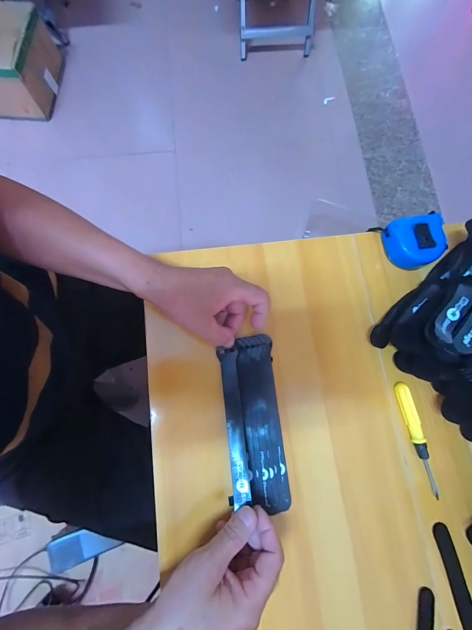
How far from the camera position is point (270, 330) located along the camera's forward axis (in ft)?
1.157

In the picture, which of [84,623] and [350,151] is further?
[350,151]

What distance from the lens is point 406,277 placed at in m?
0.388

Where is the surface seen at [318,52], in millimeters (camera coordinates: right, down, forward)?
(342, -1086, 1091)

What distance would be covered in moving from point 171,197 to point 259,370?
98.5 centimetres

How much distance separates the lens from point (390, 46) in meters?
1.093

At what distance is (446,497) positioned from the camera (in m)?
0.309

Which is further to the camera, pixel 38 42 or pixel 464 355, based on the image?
pixel 38 42

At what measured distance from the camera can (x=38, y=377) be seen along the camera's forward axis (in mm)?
342

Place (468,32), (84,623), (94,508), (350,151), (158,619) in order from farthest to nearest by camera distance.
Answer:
(468,32), (350,151), (94,508), (84,623), (158,619)

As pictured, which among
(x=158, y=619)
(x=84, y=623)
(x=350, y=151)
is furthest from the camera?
(x=350, y=151)

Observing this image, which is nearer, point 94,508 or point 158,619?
point 158,619

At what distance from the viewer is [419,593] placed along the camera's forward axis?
291mm

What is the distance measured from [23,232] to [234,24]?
4.754ft

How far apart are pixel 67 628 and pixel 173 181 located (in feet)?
3.825

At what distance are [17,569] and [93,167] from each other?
1.157 meters

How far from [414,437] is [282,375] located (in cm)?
16.9

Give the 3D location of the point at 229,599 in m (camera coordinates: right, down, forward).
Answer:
(-0.005, 0.238, 0.220)

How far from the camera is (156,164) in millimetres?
1007

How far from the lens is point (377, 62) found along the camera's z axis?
1.083 m

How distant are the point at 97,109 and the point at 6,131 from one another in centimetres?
34.3

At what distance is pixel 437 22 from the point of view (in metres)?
1.206

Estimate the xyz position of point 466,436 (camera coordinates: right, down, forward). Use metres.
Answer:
(0.279, 0.147, 0.319)
